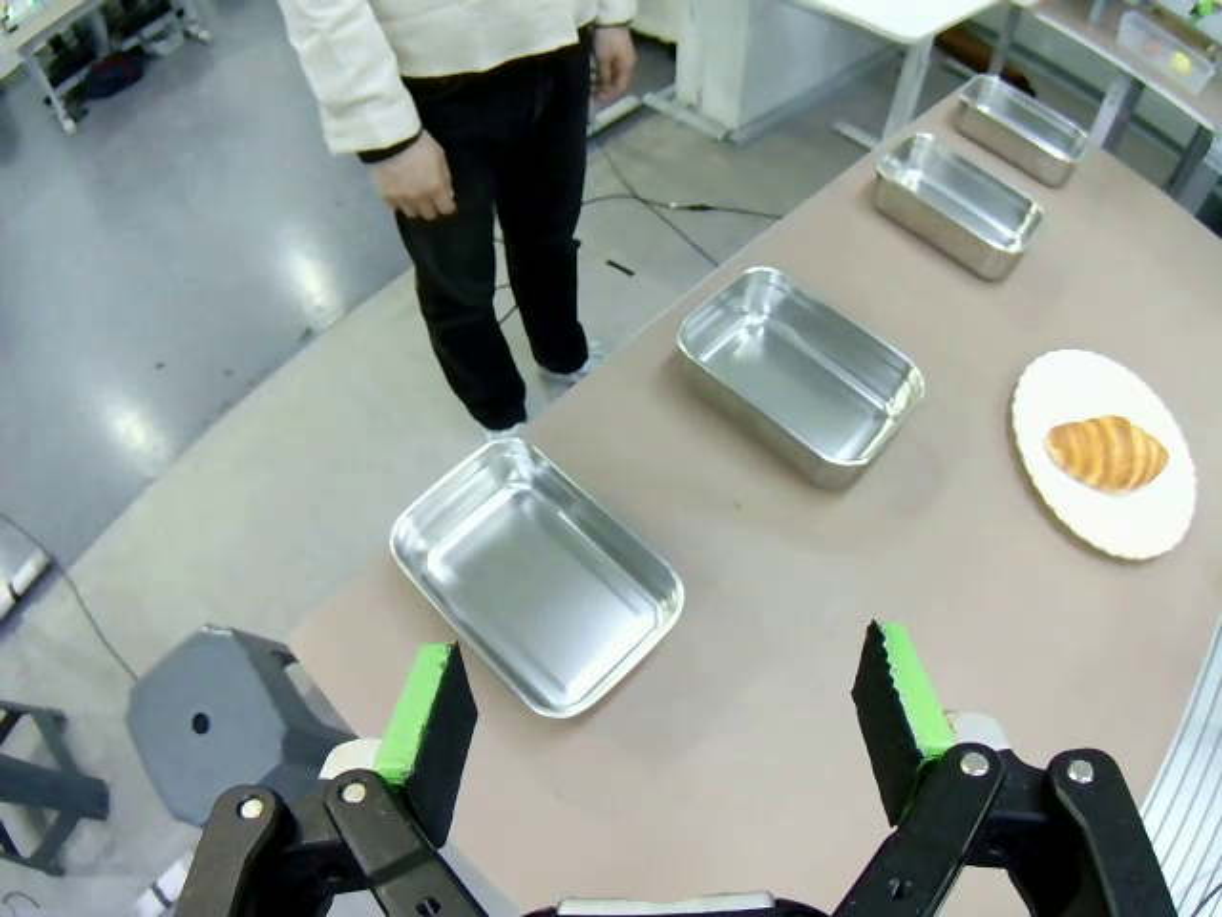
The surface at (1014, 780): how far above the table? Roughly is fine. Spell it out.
thirty-eight centimetres
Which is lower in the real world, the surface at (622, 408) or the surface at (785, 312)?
the surface at (622, 408)
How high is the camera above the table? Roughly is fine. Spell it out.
forty-eight centimetres
